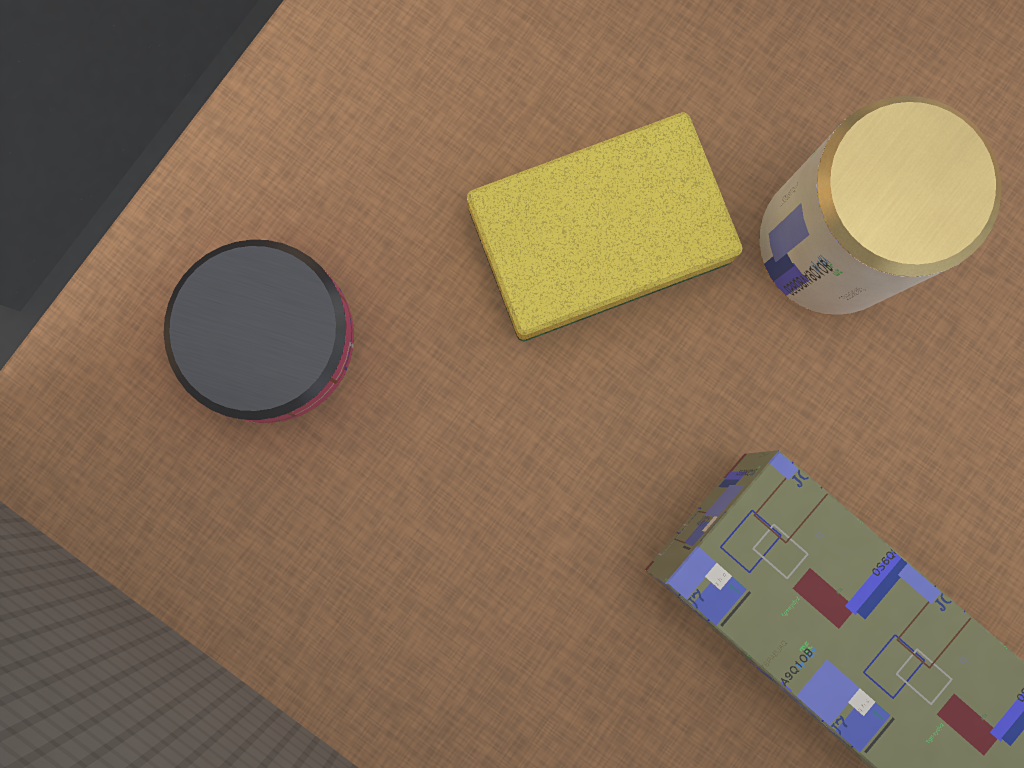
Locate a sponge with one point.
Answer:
[603, 226]

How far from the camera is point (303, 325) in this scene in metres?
0.502

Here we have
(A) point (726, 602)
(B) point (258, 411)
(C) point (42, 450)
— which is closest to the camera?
(A) point (726, 602)

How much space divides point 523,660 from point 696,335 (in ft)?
0.590

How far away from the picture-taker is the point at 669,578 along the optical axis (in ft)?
1.501

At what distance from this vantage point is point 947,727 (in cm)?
45.2

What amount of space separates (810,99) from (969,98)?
8.0 cm

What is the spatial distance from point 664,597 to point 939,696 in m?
0.130

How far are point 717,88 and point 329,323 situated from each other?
0.750ft

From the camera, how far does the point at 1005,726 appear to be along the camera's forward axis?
1.482ft

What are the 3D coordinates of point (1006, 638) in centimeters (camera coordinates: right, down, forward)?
(23.9, 12.3, 52.5)

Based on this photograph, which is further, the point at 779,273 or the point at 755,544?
the point at 779,273

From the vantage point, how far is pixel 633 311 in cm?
53.8

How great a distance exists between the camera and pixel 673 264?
1.683ft

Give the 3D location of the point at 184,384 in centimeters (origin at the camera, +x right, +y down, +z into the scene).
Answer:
(-15.2, 0.0, 50.2)

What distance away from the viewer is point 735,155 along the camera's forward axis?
0.545 m

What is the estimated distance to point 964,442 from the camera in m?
0.533

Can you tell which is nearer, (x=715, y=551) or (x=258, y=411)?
(x=715, y=551)
